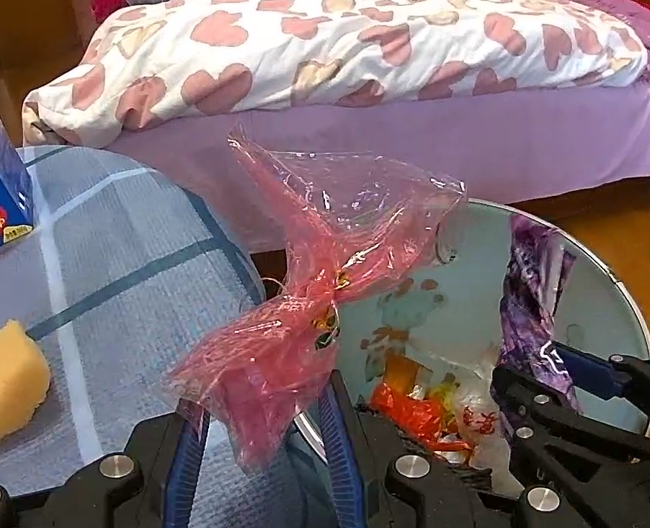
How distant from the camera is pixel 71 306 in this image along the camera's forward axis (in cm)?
21.7

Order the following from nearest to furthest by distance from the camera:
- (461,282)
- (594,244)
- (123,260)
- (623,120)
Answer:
1. (123,260)
2. (461,282)
3. (623,120)
4. (594,244)

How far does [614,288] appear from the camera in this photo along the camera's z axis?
24.2 cm

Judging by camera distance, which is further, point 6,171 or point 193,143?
point 193,143

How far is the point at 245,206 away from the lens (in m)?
0.817

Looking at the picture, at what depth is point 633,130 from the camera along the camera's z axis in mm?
1041

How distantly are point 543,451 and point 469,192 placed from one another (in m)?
0.907

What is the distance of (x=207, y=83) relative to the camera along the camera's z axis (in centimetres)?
65.8

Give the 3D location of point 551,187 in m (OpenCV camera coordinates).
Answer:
(0.610, -0.202, 1.068)

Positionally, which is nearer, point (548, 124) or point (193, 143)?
point (193, 143)

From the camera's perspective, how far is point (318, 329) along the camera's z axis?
0.120m

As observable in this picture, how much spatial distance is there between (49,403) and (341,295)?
0.500 feet

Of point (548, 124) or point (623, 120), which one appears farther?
point (623, 120)

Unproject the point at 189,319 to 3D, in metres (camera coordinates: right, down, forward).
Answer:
(-0.065, 0.027, 0.207)

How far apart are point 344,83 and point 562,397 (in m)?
0.660

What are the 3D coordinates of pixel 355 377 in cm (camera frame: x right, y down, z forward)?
(2.8, 9.7, 37.7)

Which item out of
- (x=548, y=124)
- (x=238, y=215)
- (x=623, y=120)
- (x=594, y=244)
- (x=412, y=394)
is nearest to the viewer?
(x=412, y=394)

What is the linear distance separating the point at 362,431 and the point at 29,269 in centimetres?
25.1

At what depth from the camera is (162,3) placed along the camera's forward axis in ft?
3.959

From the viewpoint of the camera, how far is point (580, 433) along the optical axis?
0.455 feet

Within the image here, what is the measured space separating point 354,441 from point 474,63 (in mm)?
841

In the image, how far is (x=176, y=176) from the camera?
2.424 feet

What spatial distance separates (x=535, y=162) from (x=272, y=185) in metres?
1.027
